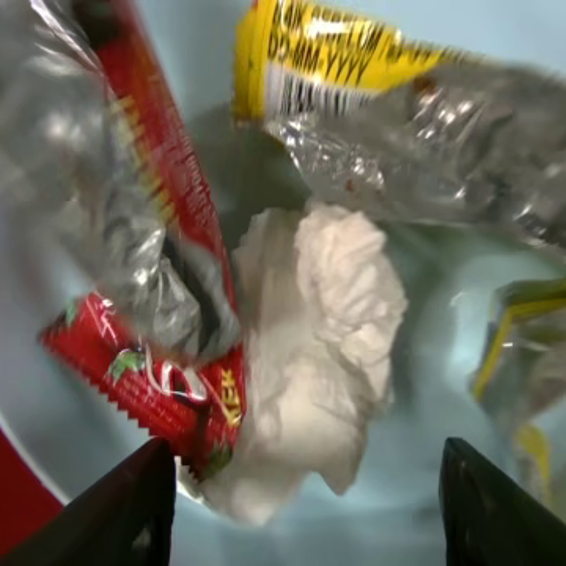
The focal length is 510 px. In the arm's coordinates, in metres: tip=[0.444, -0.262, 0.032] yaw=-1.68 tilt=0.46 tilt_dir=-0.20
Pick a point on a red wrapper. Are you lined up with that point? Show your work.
Red wrapper: pixel (183, 401)
Where the gripper would land: (307, 465)
Offset right in the picture ≈ -0.023 m
Offset up in the picture ≈ 0.013 m
Picture right, in the arm's axes = (cos(yaw), sin(yaw)) = (cos(-1.68), sin(-1.68)) = (-0.109, -0.994)
Picture up, in the arm's axes = (-sin(yaw), cos(yaw)) = (0.994, -0.109)
Move = offset right · picture right + offset up · picture up = -0.023 · (-0.109, -0.994) + 0.013 · (0.994, -0.109) = (0.015, 0.021) m
Target = tip + move = (0.444, -0.262) + (0.015, 0.021) = (0.459, -0.241) m
Distance to move = √(0.015² + 0.021²) = 0.026 m
Lined up (within 0.02 m)? 0.026 ≥ 0.02, so no
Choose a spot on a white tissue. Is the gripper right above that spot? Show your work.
White tissue: pixel (323, 293)
Where the gripper would land: (307, 465)
Offset right in the picture ≈ 0.002 m
Offset up in the picture ≈ 0.032 m
Picture right, in the arm's axes = (cos(yaw), sin(yaw)) = (cos(-1.68), sin(-1.68)) = (-0.109, -0.994)
Picture up, in the arm's axes = (-sin(yaw), cos(yaw)) = (0.994, -0.109)
Move = offset right · picture right + offset up · picture up = 0.002 · (-0.109, -0.994) + 0.032 · (0.994, -0.109) = (0.032, -0.005) m
Target = tip + move = (0.444, -0.262) + (0.032, -0.005) = (0.476, -0.267) m
Distance to move = √(0.032² + (-0.005)²) = 0.032 m
Lined up (within 0.02 m)? 0.032 ≥ 0.02, so no
